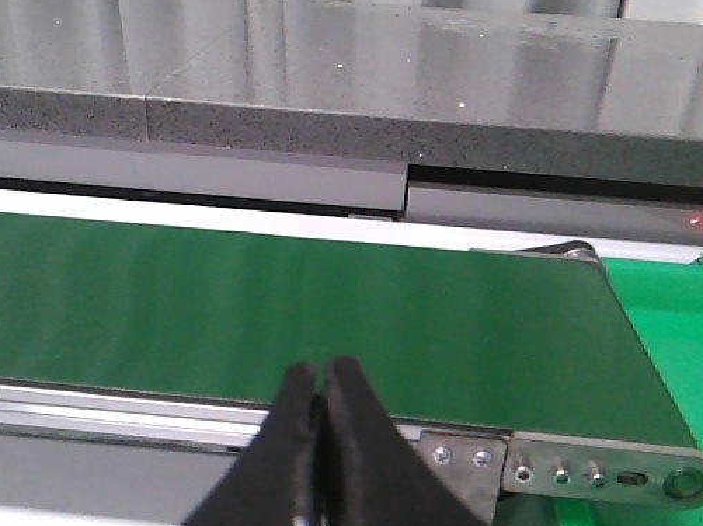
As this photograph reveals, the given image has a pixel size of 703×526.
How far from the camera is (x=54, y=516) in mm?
312

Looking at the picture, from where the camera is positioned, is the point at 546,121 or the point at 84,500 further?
the point at 546,121

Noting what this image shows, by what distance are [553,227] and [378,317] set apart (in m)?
0.32

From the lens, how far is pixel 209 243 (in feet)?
1.30

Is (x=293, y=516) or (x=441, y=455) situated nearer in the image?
(x=293, y=516)

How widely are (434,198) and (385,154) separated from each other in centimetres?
6.4

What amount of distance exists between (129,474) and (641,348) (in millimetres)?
252

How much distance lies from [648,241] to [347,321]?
375 millimetres

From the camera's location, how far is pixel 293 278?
368 millimetres

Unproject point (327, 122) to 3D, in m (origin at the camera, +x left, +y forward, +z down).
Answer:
(0.019, 0.556, -0.114)

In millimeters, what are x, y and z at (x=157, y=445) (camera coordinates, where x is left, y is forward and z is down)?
(87, 313, 82)

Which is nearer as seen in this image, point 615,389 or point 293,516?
point 293,516

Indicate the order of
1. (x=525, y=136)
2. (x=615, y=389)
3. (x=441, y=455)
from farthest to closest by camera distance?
(x=525, y=136) → (x=615, y=389) → (x=441, y=455)

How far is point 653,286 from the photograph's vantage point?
492 mm

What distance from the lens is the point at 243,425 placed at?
0.28 m

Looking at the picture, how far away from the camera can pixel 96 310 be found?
12.95 inches

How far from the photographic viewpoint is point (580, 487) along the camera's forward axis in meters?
0.28

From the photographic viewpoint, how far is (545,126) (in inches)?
21.95

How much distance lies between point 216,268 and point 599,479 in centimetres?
20.8

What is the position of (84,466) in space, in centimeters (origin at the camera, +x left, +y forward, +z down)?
(13.0, 33.9, 9.9)

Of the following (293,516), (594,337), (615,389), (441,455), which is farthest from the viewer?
(594,337)

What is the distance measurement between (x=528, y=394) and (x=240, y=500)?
0.24 meters

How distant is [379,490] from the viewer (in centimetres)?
7.7
